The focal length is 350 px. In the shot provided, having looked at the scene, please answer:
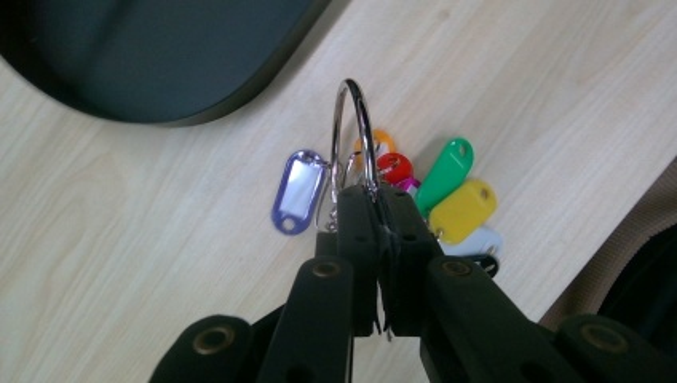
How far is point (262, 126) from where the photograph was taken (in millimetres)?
189

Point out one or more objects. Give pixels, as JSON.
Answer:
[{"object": "metal key ring", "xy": [352, 131]}]

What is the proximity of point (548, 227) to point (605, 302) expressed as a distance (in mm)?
124

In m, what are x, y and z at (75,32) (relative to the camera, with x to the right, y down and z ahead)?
(-0.138, -0.083, 0.180)

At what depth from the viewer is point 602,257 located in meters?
0.26

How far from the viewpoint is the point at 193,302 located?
200 mm

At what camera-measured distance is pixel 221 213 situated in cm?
19.4

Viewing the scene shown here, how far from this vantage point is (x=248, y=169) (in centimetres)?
19.2

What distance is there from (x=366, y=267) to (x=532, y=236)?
0.16 m

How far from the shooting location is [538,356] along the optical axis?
50mm

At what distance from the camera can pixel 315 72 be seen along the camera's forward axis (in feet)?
0.61

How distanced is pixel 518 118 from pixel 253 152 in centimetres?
14.8

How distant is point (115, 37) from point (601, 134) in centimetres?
26.9

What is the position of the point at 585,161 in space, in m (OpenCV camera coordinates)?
(0.139, -0.017, 0.194)

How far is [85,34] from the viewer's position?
18.0 centimetres
